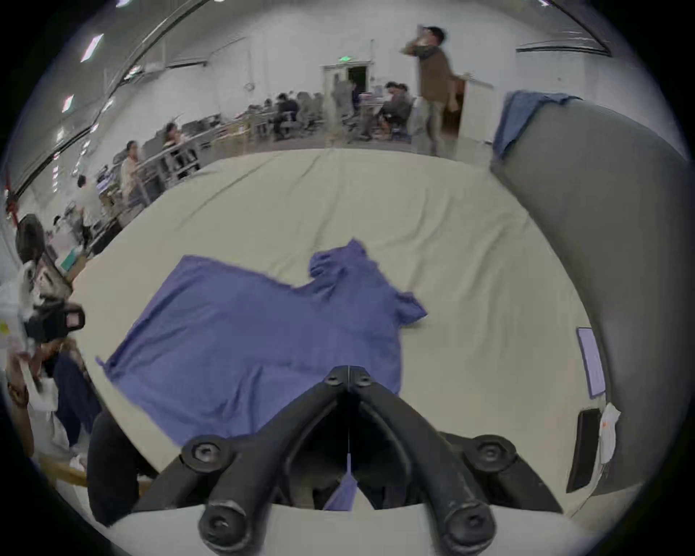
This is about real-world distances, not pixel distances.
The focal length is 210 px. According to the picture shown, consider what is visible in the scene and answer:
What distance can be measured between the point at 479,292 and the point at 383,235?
0.243 meters

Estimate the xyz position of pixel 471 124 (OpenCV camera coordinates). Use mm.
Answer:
(3802, -4727, 4382)

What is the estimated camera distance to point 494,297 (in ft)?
1.094

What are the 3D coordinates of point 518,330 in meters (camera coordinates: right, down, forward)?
(0.310, 0.095, 0.280)

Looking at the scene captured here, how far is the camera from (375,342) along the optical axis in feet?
0.946

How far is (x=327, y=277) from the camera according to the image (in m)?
0.357

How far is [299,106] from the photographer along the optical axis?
3361 millimetres

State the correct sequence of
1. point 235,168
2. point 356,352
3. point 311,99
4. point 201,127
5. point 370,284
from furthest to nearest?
point 201,127 > point 311,99 > point 235,168 > point 370,284 > point 356,352

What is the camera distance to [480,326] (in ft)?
0.972

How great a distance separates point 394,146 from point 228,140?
387.7 cm

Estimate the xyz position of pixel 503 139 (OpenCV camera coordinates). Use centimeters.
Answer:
(70.5, -62.4, 60.6)

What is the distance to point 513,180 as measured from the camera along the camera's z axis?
635mm

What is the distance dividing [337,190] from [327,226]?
208 millimetres

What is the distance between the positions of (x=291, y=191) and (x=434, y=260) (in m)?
0.513

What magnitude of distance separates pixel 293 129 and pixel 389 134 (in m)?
2.170

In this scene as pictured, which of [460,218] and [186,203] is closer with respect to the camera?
[460,218]

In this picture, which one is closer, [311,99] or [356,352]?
[356,352]

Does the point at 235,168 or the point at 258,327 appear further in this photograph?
the point at 235,168

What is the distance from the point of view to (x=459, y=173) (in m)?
0.790

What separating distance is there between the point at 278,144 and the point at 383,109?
89.41 inches

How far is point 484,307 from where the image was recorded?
320 mm

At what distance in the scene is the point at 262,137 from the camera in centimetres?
423.0

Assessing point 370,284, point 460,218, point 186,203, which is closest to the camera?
point 370,284
